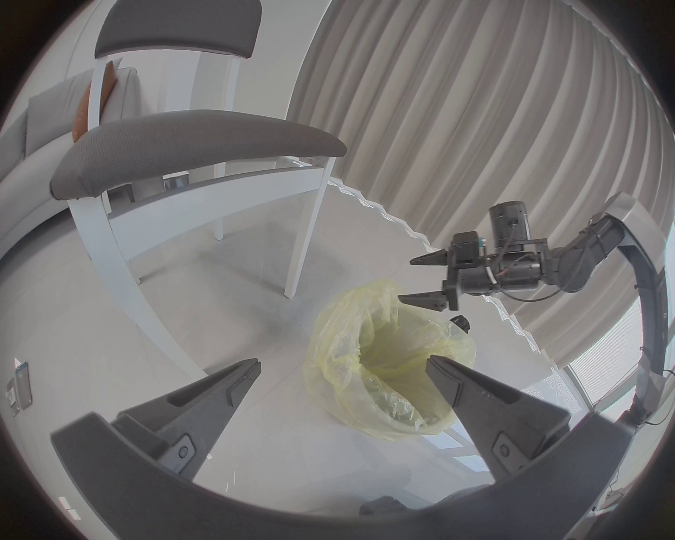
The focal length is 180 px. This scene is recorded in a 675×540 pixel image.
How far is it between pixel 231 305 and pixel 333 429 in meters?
0.424

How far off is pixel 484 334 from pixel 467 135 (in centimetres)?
118.2

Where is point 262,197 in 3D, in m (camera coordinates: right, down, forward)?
(-0.095, -0.092, 0.210)

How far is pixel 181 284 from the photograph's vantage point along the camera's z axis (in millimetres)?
460

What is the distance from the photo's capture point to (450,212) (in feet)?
3.586

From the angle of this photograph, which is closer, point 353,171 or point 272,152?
point 272,152

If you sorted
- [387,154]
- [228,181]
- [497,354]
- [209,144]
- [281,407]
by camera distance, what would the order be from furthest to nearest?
[387,154]
[497,354]
[281,407]
[228,181]
[209,144]

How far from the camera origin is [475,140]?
816mm

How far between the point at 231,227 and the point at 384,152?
1167mm

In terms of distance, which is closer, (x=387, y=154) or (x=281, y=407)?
(x=281, y=407)

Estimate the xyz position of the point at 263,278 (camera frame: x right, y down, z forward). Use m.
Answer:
(-0.250, 0.025, 0.587)

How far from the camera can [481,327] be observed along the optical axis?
2.640 ft

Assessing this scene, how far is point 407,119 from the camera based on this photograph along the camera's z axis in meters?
0.981

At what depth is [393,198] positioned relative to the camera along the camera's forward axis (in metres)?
1.298

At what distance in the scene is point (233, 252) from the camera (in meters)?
0.622

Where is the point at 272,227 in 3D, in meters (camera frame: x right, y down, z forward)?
(-0.301, -0.201, 0.803)

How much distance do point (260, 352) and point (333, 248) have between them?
1.811 feet

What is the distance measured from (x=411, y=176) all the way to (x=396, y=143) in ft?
0.883

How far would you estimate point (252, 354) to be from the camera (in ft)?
1.352

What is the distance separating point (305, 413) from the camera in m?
0.351

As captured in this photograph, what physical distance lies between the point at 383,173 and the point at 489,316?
1.232 m

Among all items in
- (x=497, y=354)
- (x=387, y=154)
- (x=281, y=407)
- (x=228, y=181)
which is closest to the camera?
(x=228, y=181)

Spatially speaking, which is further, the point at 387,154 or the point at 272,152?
the point at 387,154
